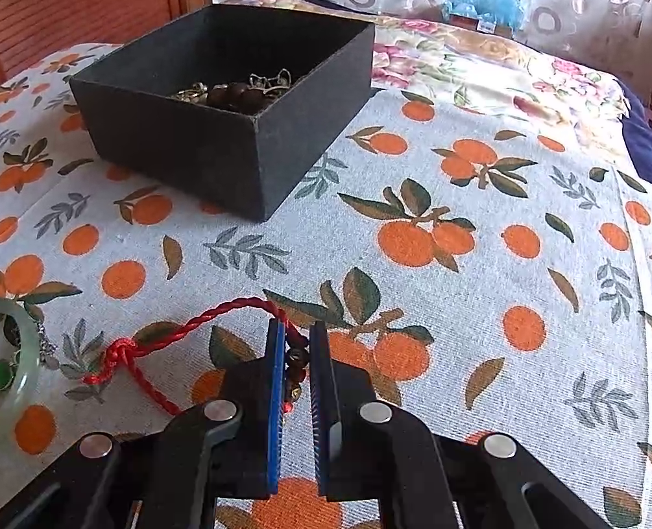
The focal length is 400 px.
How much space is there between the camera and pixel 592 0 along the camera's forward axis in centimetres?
122.5

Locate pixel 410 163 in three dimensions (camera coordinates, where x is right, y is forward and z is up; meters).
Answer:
(0.046, 0.209, 0.054)

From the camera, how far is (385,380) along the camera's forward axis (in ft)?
0.45

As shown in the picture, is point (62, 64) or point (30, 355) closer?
point (30, 355)

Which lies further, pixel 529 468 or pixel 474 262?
pixel 474 262

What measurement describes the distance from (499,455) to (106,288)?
158 mm

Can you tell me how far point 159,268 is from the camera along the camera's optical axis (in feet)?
0.53

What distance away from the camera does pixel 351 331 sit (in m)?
0.15

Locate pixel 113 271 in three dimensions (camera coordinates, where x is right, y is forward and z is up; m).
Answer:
(-0.094, 0.160, -0.004)

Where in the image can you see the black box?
(235,103)

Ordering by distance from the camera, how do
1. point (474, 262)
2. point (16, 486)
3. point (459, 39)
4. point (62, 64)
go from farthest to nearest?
1. point (459, 39)
2. point (62, 64)
3. point (474, 262)
4. point (16, 486)

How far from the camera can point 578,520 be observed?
49 millimetres

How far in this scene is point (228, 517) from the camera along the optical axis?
10.5cm

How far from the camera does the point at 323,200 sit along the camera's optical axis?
19.0 centimetres

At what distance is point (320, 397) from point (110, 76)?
21.0cm

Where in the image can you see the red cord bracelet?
(196, 330)

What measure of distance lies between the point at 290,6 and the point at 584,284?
1351mm

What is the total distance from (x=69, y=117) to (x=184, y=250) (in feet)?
0.61

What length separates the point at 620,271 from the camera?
166mm
